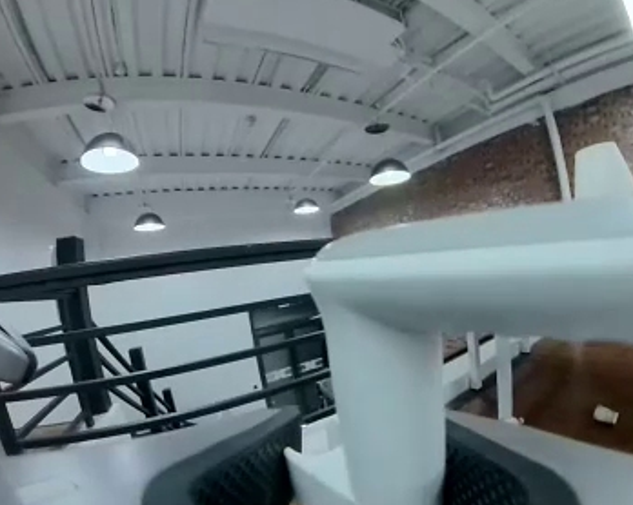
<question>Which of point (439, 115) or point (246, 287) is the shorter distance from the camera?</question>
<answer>point (439, 115)</answer>
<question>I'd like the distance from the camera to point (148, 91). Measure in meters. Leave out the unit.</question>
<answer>2.42</answer>
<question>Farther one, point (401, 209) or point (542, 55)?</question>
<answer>point (401, 209)</answer>
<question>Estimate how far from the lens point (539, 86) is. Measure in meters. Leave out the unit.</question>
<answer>2.22</answer>
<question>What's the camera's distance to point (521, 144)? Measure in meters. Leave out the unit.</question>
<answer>2.85</answer>
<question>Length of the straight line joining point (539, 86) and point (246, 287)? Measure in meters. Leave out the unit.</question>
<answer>6.02</answer>
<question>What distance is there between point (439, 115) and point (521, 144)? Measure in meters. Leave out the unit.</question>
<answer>1.37</answer>
